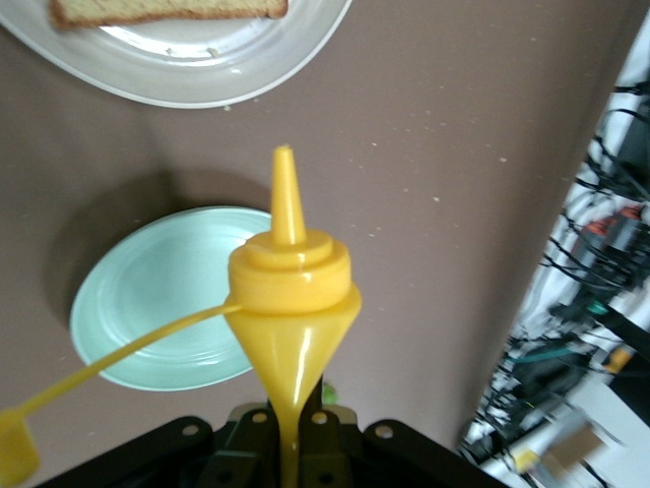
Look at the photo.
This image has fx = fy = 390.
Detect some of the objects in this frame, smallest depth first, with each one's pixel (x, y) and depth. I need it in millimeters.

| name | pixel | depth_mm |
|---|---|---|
| clear plate | [169, 63] | 219 |
| mint green plate | [175, 266] | 304 |

